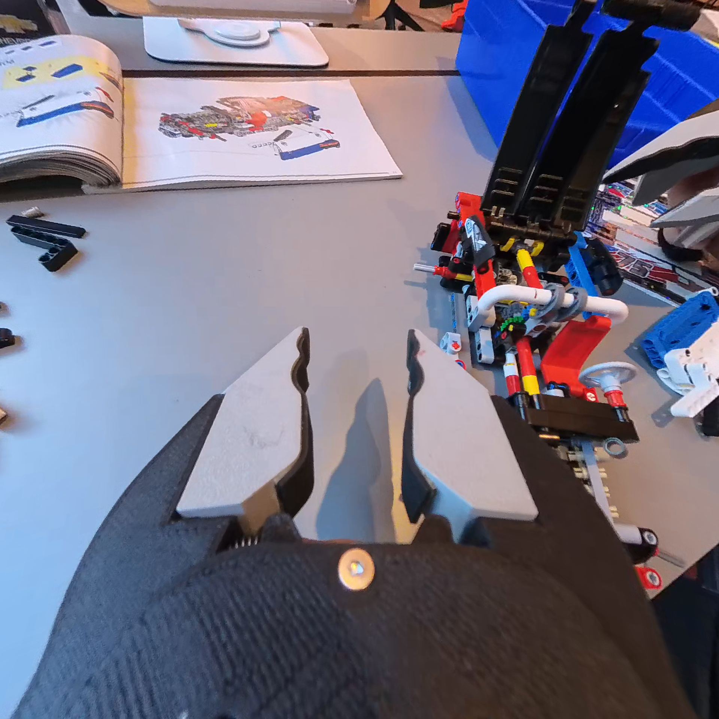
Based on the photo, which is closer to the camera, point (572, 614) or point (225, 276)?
point (572, 614)

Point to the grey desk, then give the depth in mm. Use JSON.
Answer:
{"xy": [233, 272], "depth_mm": 218}

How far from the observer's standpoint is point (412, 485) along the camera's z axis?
73 mm

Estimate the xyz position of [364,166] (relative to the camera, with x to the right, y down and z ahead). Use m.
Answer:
(0.005, -0.195, 0.304)

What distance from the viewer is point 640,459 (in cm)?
18.7

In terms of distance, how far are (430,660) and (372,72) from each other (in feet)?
1.931

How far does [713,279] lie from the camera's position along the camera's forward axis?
289 millimetres

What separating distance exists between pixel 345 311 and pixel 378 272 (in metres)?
0.049

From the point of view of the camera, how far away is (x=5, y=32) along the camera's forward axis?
1.003 feet

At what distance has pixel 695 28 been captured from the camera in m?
0.452

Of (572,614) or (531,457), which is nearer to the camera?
(572,614)

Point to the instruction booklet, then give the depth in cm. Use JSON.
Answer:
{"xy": [249, 132], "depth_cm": 30.4}

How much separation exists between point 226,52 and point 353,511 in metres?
0.550

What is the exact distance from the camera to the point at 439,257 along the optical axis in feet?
0.836

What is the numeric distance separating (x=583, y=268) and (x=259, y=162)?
0.282 meters

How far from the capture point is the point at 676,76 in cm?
34.5

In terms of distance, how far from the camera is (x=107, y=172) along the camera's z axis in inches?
8.98

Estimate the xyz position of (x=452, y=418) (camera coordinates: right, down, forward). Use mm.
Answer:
(26, 16, 84)

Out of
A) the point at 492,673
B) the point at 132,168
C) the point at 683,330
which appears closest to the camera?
the point at 492,673
